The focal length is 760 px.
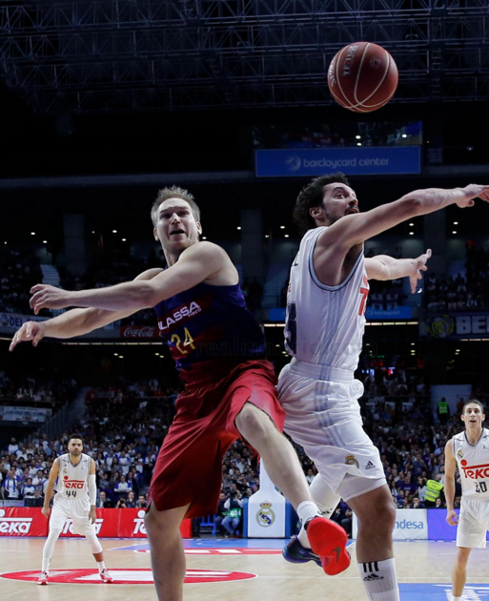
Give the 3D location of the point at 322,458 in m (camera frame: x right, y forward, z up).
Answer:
(0.46, 4.45, -0.93)

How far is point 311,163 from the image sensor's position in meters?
29.8

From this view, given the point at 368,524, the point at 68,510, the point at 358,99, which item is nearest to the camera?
the point at 368,524

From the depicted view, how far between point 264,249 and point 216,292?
30.3 m

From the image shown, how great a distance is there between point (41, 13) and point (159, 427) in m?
15.1

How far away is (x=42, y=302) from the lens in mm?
3982

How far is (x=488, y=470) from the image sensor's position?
9.03 m

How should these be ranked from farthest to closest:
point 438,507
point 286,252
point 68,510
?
point 286,252, point 438,507, point 68,510

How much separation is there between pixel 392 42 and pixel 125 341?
1664cm

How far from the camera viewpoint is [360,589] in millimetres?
10195

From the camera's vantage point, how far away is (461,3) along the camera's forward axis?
1092 inches

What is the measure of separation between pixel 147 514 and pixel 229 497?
51.7 feet

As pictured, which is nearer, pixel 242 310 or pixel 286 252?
pixel 242 310

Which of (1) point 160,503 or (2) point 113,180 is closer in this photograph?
(1) point 160,503

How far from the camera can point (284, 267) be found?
3644cm

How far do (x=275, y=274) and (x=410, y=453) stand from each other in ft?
48.3

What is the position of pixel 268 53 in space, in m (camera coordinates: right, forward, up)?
(0.79, 25.08, 8.16)

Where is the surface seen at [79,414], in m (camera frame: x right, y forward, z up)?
(-7.05, 32.38, -4.87)

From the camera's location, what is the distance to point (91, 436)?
2766 cm

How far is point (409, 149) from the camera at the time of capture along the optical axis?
29.6 meters

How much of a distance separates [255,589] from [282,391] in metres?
6.20

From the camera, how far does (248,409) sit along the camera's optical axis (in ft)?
14.0
